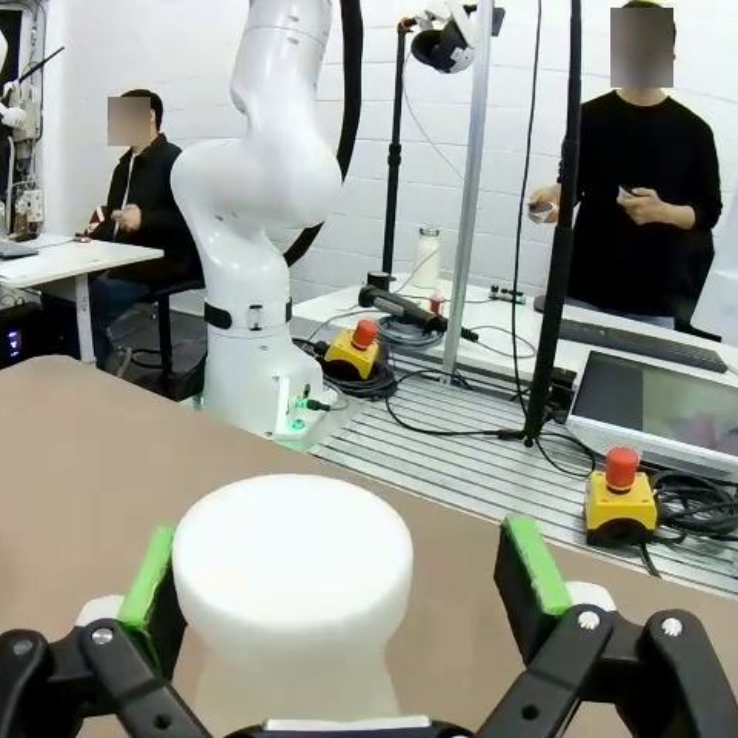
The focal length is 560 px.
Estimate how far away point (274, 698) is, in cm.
10.2
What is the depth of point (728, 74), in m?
1.86
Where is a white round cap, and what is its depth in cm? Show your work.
Position in the image: (292, 565)
Edge pixels: (174, 567), (411, 567)
Span in the image = 411 - 174 = 237 px
Actual span ≈ 4.8 cm
Distance = focal length × actual span / span in the image = 560 × 4.8 / 237 = 11.3 cm
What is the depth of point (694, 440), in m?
0.68
